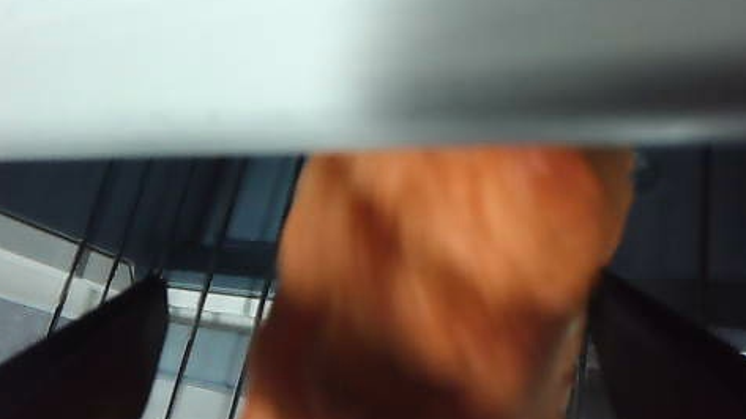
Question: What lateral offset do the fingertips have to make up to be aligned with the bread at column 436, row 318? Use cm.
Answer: Right by 0.7 cm.

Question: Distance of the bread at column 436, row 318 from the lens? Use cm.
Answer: Approx. 9.3 cm.

